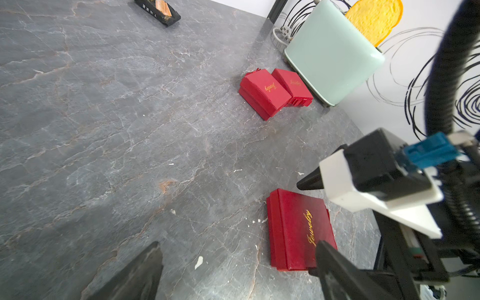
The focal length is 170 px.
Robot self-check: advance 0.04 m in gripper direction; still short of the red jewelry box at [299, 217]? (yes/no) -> yes
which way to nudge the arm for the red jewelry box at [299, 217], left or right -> Should be right.
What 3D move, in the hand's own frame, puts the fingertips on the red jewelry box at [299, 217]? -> Move 0.077 m right, 0.077 m down and 0.092 m forward.
